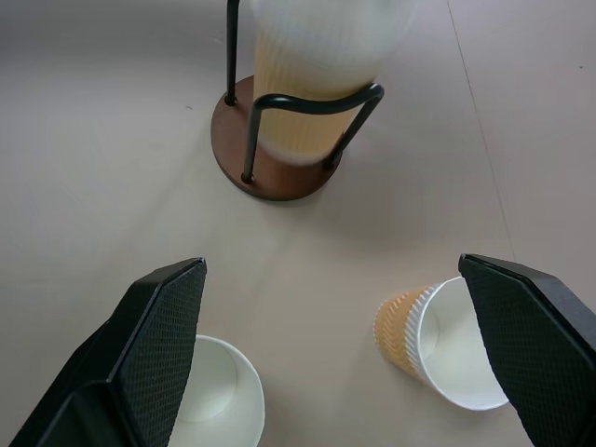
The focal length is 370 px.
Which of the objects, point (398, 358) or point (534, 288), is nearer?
point (534, 288)

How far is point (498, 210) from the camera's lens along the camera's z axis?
32.5 cm

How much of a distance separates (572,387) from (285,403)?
218 millimetres

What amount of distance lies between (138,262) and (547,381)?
0.777 ft

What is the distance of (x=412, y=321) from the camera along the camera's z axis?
21.2 centimetres

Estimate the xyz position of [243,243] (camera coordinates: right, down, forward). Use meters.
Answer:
(-0.036, 0.014, 0.268)

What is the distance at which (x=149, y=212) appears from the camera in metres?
0.255

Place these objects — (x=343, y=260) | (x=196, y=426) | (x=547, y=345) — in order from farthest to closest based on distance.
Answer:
(x=343, y=260), (x=196, y=426), (x=547, y=345)

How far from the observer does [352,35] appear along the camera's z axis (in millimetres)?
151

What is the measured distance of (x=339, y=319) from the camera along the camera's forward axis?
0.271 metres

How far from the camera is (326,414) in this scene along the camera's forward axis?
256 mm

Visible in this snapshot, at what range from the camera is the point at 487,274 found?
3.48 inches

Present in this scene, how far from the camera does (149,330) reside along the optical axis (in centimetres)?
6.8

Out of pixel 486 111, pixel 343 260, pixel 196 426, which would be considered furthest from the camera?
pixel 486 111

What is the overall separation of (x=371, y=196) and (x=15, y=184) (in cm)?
25.3

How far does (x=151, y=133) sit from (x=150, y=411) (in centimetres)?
23.9

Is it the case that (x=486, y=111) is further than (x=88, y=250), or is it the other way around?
(x=486, y=111)

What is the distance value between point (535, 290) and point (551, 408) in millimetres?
22

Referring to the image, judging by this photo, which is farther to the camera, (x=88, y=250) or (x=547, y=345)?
(x=88, y=250)

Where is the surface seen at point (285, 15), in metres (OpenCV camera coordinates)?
(-0.003, -0.086, 0.150)

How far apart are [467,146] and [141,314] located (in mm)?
335

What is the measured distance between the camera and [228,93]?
0.901 ft

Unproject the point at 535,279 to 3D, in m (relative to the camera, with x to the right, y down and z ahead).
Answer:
(0.050, 0.012, 0.075)
